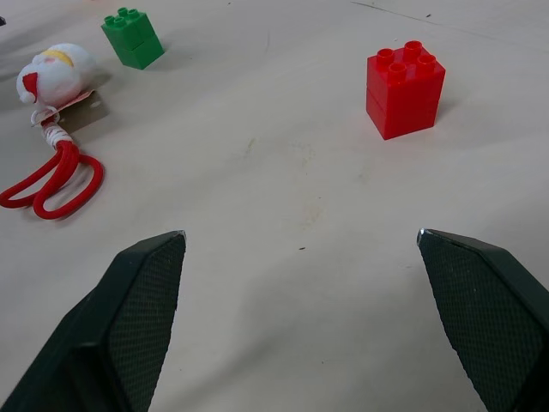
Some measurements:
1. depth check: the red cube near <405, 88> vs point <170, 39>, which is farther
point <170, 39>
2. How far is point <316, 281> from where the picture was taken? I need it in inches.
5.6 inches
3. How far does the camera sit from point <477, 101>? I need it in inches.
7.5 inches
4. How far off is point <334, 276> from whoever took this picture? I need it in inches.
5.6 inches
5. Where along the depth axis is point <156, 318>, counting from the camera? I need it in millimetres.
76 millimetres
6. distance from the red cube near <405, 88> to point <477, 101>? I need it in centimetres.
5.3 centimetres
